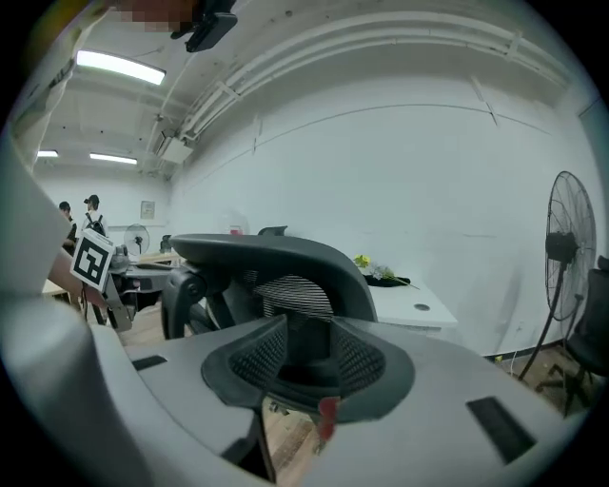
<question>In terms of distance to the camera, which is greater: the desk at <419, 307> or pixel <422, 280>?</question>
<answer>pixel <422, 280></answer>
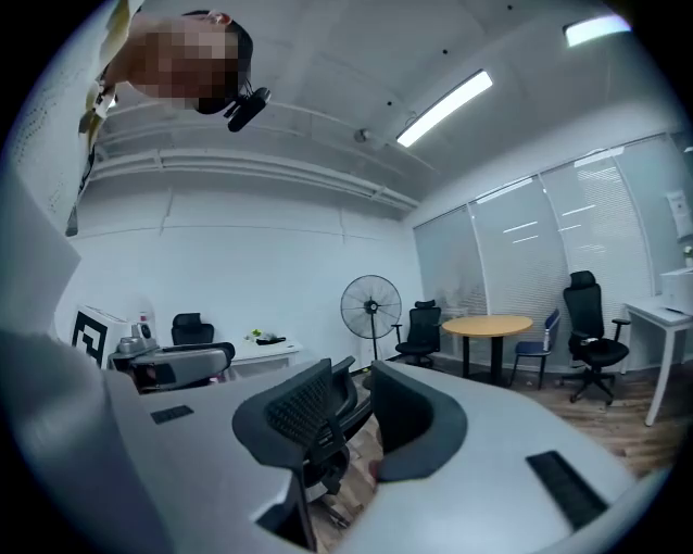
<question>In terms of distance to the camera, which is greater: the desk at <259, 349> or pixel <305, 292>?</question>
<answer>pixel <305, 292></answer>
